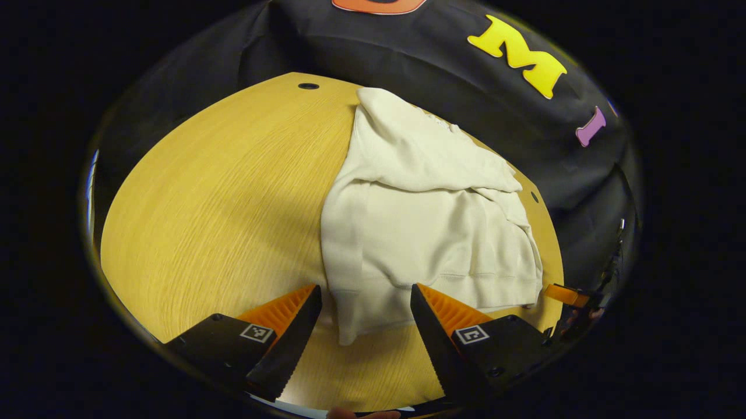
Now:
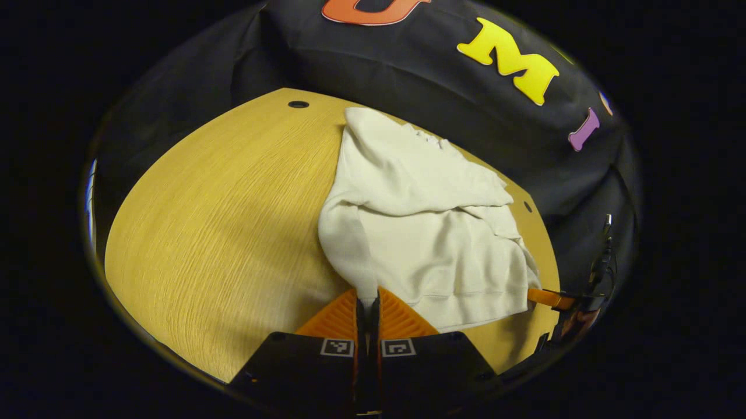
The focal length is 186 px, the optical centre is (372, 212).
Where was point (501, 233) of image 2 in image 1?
[512, 218]
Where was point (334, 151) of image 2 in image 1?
[347, 128]
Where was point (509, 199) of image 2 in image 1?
[518, 186]
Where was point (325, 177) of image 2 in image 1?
[338, 152]
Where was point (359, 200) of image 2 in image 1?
[373, 176]
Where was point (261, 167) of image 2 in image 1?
[272, 142]
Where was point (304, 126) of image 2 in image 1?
[315, 105]
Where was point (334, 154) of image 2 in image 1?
[346, 130]
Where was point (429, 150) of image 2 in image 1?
[441, 131]
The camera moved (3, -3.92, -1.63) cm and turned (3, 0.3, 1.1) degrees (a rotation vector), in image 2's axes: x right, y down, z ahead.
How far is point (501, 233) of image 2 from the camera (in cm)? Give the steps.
In image 1: (512, 218)
Lens distortion: too large to triangulate
Depth by eye ≈ 49.5 cm
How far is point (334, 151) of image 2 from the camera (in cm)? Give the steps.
In image 1: (347, 128)
Lens distortion: too large to triangulate
Depth by eye ≈ 49.5 cm
